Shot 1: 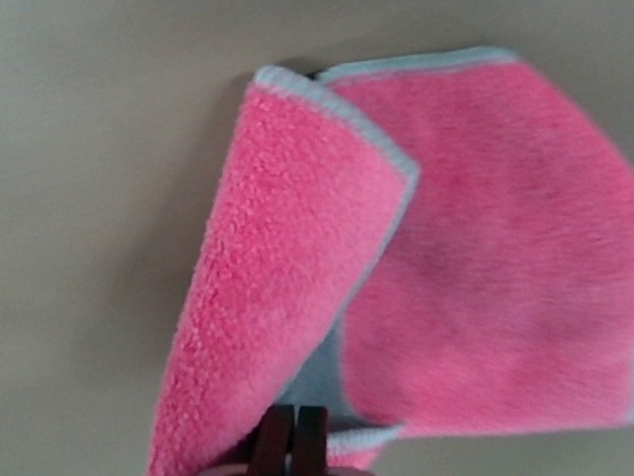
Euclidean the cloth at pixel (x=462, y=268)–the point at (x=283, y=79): 0.072 m
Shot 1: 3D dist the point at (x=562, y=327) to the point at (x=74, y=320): 0.143 m
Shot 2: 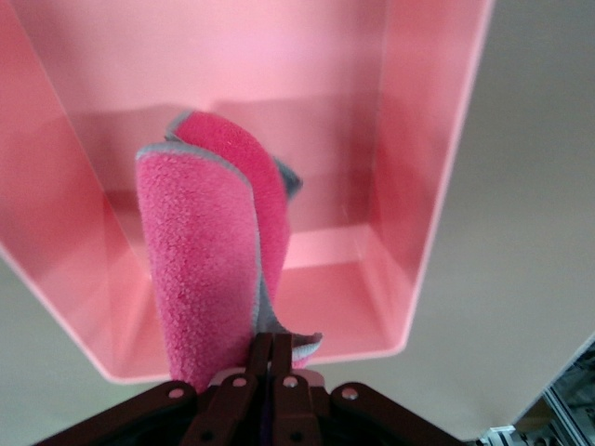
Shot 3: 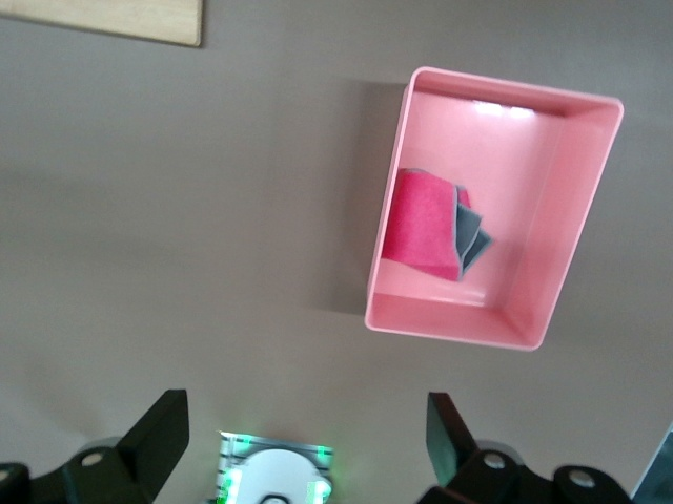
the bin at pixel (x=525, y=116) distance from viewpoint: 0.547 m
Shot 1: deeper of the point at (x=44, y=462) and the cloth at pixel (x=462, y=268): the point at (x=44, y=462)
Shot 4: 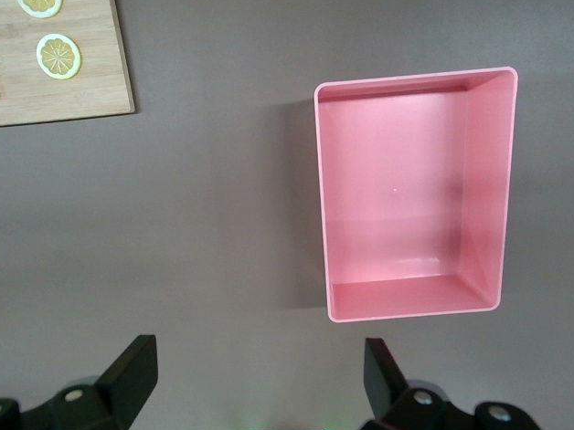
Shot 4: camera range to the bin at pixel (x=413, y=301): 0.522 m
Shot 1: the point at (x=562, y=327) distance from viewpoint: 0.177 m
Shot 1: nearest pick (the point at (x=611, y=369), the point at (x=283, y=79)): the point at (x=283, y=79)
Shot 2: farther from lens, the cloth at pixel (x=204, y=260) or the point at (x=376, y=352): the point at (x=376, y=352)
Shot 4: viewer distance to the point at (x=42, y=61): 0.494 m
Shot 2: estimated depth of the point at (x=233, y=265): 0.174 m
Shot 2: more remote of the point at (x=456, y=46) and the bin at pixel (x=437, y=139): the bin at pixel (x=437, y=139)
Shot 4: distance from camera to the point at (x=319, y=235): 0.572 m
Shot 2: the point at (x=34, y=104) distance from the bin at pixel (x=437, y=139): 0.239 m
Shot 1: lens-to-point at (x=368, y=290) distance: 0.169 m
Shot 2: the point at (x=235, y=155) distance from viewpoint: 0.194 m
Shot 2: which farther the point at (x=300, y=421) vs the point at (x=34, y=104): the point at (x=34, y=104)
